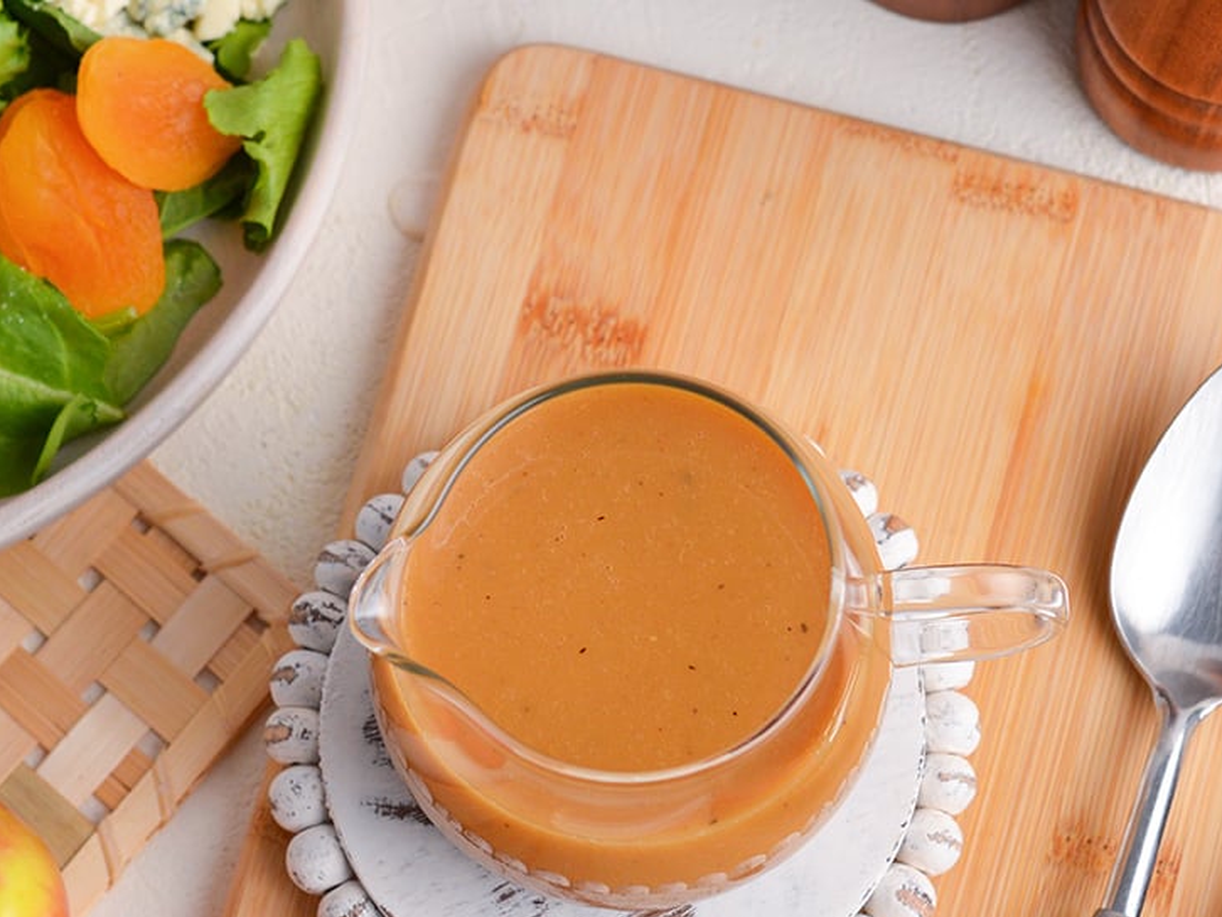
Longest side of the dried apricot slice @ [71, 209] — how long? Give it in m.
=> 0.051
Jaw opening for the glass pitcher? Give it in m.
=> 0.093
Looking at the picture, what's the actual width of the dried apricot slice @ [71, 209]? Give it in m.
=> 0.030
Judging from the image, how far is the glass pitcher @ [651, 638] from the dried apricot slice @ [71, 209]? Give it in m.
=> 0.181
